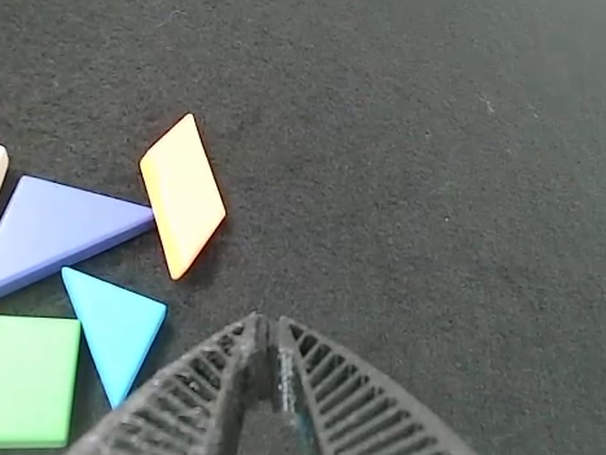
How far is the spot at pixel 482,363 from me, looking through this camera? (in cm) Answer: 21.4
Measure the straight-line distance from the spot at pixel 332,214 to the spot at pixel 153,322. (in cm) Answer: 8.1
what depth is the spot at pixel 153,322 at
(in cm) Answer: 18.1
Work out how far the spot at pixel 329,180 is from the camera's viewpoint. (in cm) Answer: 23.6
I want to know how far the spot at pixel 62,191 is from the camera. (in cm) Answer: 19.6
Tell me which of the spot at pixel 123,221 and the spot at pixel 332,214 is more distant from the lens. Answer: spot at pixel 332,214
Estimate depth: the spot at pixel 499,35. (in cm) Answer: 32.1
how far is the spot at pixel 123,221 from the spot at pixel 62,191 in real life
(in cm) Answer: 2.2
